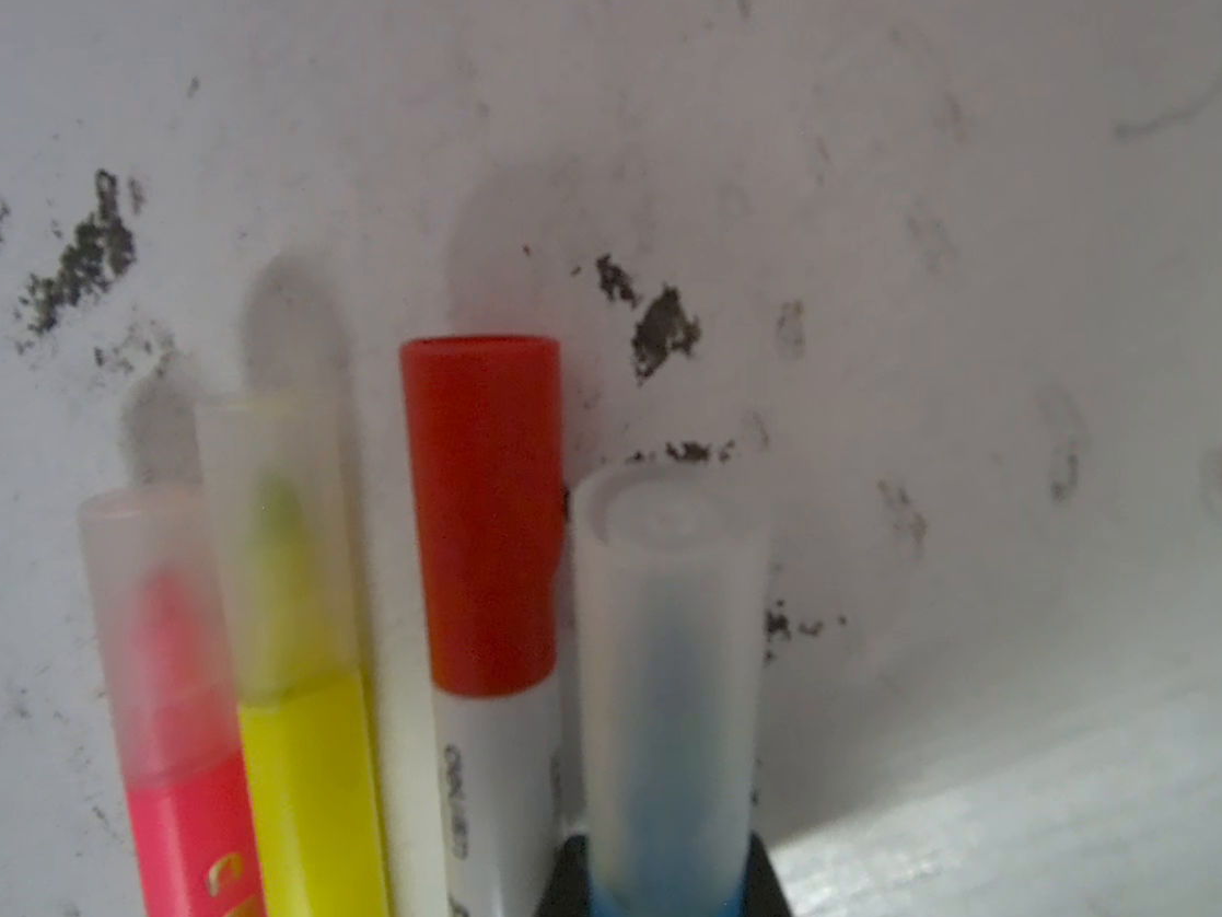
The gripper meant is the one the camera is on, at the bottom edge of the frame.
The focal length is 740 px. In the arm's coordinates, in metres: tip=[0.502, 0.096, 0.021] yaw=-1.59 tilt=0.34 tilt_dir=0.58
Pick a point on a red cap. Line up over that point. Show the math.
Red cap: pixel (479, 384)
Going straight down, the gripper lands at: (664, 872)
Offset right in the picture ≈ -0.019 m
Offset up in the picture ≈ 0.059 m
Picture right, in the arm's axes = (cos(yaw), sin(yaw)) = (cos(-1.59), sin(-1.59)) = (-0.019, -1.000)
Picture up, in the arm's axes = (-sin(yaw), cos(yaw)) = (1.000, -0.019)
Move = offset right * picture right + offset up * picture up = -0.019 * (-0.019, -1.000) + 0.059 * (1.000, -0.019) = (0.059, 0.018) m
New position = tip + move = (0.502, 0.096) + (0.059, 0.018) = (0.561, 0.114) m
Length of the move = sqrt(0.059^2 + 0.018^2) = 0.062 m
Lined up before the move (within 0.02 m)? 0.062 >= 0.02, so no
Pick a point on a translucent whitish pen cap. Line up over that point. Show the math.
Translucent whitish pen cap: pixel (143, 685)
Going straight down, the gripper lands at: (664, 872)
Offset right in the picture ≈ -0.069 m
Offset up in the picture ≈ 0.021 m
Picture right, in the arm's axes = (cos(yaw), sin(yaw)) = (cos(-1.59), sin(-1.59)) = (-0.019, -1.000)
Picture up, in the arm's axes = (-sin(yaw), cos(yaw)) = (1.000, -0.019)
Move = offset right * picture right + offset up * picture up = -0.069 * (-0.019, -1.000) + 0.021 * (1.000, -0.019) = (0.022, 0.069) m
New position = tip + move = (0.502, 0.096) + (0.022, 0.069) = (0.524, 0.165) m
Length of the move = sqrt(0.022^2 + 0.069^2) = 0.072 m
Lined up before the move (within 0.02 m)? 0.072 >= 0.02, so no
